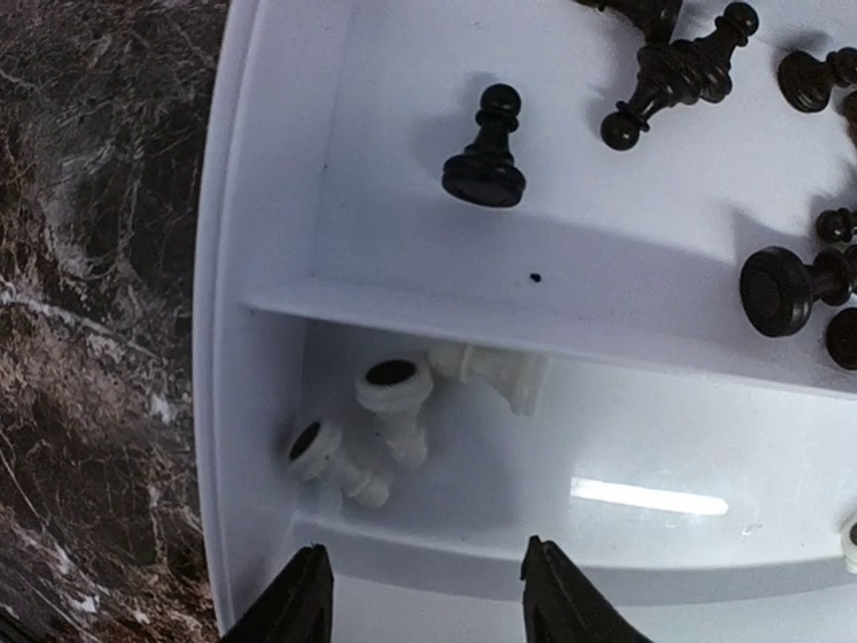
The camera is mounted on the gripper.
closer to gripper tips (the white pawn seen at 319,454, the white tray seen at 346,99) - The white pawn.
